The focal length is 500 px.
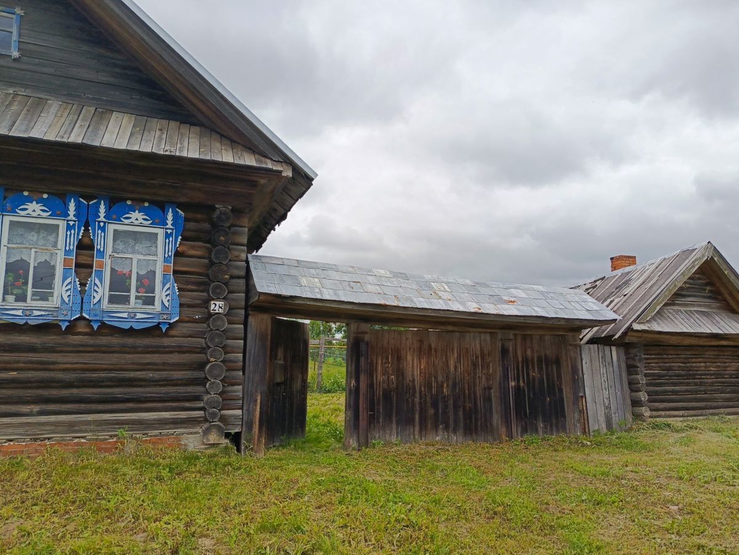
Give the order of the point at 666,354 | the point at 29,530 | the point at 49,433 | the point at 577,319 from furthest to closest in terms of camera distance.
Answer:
the point at 666,354
the point at 577,319
the point at 49,433
the point at 29,530

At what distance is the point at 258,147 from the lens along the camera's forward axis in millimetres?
7752

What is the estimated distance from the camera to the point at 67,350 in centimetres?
696

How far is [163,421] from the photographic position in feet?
23.7

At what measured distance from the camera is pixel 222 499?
18.5 ft

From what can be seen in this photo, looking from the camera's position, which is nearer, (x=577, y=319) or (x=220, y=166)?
(x=220, y=166)

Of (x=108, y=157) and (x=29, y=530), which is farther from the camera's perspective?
(x=108, y=157)

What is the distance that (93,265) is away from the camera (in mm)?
7137

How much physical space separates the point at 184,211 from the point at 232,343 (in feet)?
7.03

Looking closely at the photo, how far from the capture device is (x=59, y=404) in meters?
6.88

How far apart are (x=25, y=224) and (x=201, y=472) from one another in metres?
4.17

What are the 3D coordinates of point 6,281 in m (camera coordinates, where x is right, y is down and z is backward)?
(-4.85, 0.05, -6.75)

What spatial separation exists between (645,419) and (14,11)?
47.6ft

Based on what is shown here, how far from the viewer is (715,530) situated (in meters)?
5.57

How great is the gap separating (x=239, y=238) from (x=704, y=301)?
43.2 ft

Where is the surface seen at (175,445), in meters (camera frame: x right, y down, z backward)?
(-2.77, 2.39, -7.19)

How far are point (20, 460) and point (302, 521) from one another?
3.89 m

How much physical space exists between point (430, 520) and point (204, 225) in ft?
17.2

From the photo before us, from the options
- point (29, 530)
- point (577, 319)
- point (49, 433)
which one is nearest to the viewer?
point (29, 530)

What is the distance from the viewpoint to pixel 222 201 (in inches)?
306

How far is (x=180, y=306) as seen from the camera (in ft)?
24.6

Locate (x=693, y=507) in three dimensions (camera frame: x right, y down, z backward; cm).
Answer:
(404, 286, -622)

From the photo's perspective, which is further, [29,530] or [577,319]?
[577,319]
